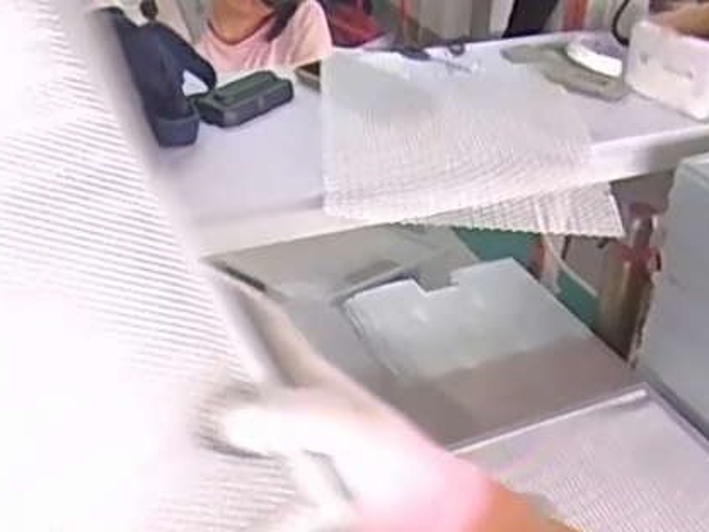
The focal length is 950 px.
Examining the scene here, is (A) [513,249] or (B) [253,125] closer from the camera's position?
(B) [253,125]

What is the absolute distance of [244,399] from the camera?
14.95 inches

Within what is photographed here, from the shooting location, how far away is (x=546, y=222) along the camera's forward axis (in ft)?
2.790

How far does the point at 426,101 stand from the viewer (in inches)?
41.29

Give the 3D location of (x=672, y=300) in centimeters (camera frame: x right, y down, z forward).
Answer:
(33.6, 3.7, 98.7)

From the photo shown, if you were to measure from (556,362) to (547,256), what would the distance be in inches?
7.38

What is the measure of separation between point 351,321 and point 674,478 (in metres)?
0.482

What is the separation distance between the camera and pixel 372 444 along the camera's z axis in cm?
38.9

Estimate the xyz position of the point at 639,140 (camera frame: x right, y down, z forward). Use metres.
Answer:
(0.314, -0.138, 1.030)

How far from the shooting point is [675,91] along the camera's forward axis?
100.7 cm

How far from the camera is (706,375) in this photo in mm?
964

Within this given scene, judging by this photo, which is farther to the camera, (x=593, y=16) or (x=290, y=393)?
(x=593, y=16)

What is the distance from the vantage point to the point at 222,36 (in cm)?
172.0

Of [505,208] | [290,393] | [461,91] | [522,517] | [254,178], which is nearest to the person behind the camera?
[290,393]

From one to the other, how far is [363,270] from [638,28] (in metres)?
0.591

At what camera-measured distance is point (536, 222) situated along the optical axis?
0.845m

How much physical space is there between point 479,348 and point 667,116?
1.596 feet

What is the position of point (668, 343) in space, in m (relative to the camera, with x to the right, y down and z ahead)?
(0.337, 0.083, 0.999)

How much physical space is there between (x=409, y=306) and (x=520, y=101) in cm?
41.9

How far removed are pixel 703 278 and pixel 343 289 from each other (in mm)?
648

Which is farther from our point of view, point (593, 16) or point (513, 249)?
point (513, 249)

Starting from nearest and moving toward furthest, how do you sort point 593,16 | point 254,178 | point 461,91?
point 254,178 → point 461,91 → point 593,16

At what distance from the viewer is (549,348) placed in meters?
1.325
